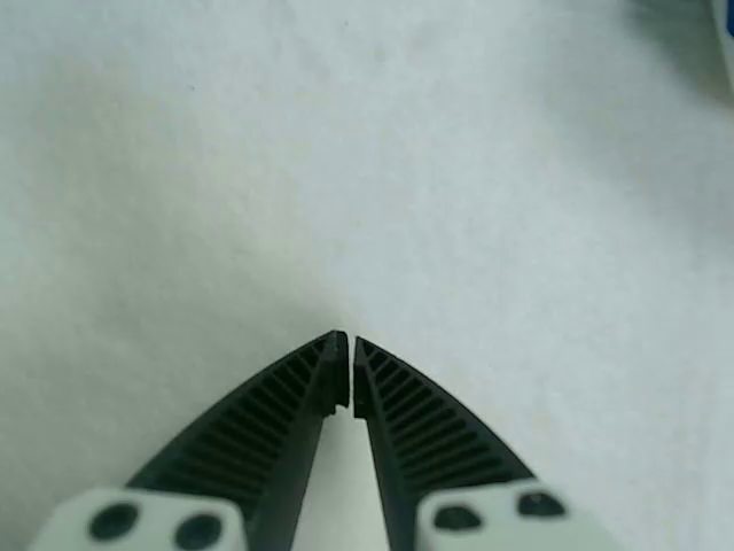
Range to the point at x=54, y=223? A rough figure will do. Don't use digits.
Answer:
Fourteen centimetres.
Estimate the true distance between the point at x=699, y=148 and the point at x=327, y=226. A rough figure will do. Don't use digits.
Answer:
Ten centimetres.
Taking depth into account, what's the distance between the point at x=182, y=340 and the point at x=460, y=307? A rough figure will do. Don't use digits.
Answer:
Seven centimetres.
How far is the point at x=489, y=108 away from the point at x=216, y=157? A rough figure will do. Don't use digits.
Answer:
Eight centimetres.
